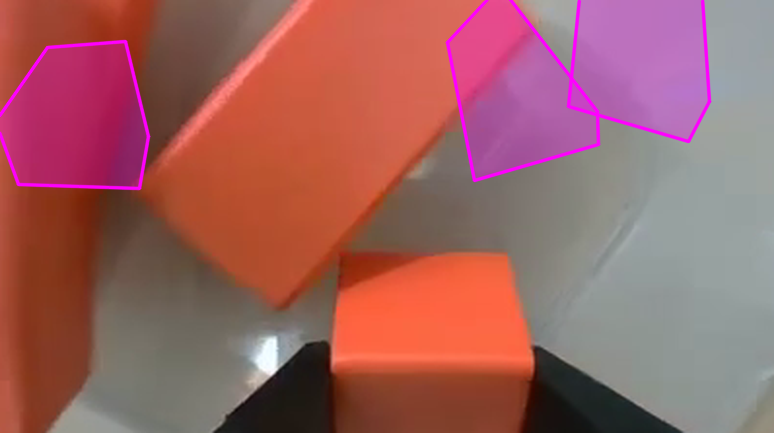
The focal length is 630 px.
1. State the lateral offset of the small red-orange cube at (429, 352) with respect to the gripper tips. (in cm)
Left: 0.4 centimetres.
